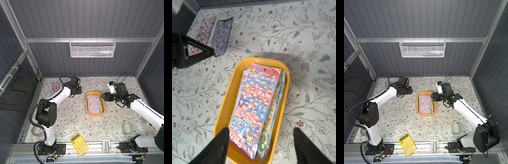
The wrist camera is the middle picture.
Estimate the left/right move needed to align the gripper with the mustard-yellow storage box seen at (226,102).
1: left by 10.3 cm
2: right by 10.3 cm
1
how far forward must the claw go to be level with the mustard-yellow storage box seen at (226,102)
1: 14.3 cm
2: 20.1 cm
1
